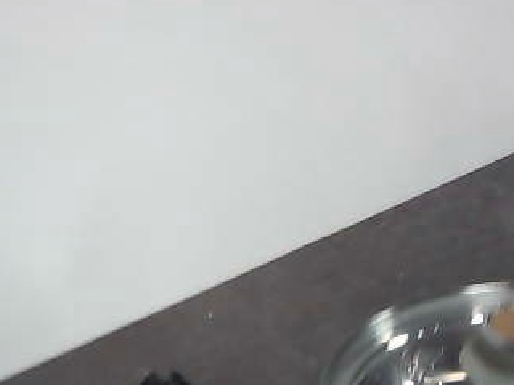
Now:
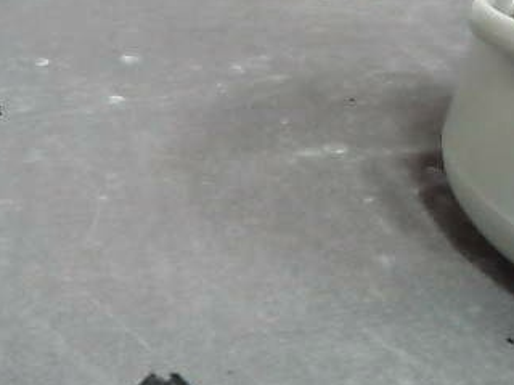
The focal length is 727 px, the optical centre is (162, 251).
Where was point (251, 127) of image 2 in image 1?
out of view
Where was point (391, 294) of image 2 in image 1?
out of view
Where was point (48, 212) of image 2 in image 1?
out of view
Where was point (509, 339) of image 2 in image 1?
out of view
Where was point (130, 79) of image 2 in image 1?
out of view
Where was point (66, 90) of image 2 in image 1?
out of view
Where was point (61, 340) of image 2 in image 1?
out of view
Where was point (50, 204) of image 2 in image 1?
out of view
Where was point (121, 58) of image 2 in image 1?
out of view
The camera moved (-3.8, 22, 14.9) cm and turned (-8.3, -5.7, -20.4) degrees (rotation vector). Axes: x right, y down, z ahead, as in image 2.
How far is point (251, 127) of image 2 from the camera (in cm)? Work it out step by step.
Match in image 1: out of view, so can't triangulate
Depth by eye ~ 45.4 cm
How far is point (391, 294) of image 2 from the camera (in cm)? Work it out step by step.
Match in image 1: out of view, so can't triangulate
Depth by eye ~ 32.3 cm
